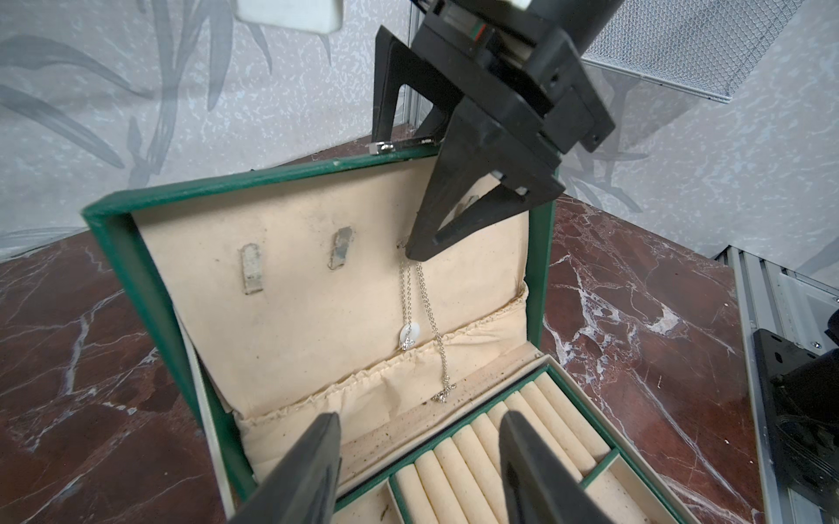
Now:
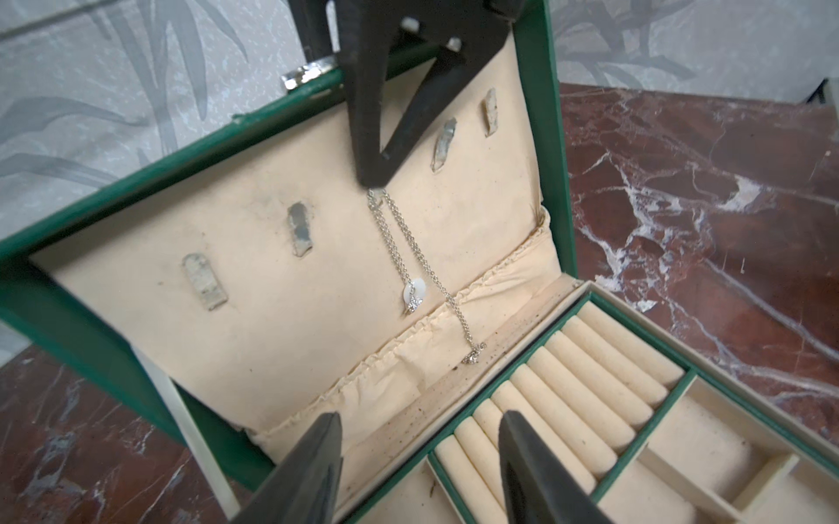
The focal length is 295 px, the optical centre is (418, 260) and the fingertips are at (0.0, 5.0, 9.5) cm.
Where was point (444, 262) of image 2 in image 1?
[439, 305]
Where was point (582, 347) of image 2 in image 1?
[534, 410]
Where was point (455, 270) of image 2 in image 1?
[446, 315]
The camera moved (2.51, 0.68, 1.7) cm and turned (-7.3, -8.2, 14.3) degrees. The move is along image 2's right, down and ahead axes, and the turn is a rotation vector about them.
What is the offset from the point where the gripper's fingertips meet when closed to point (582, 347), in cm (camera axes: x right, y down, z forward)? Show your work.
Match in image 1: (534, 410)
Lens distortion: small, but non-square pixels can throw off triangulation
Depth ~ 19.3 cm
Right of the camera ~ 10.8 cm
Down from the camera ~ 5.3 cm
Offset = (right, down, depth) - fingertips = (10.8, 5.3, 19.3) - (0.0, 5.0, 9.5) = (10.8, 0.3, 9.8) cm
Would closing now pinch that exact spot? no
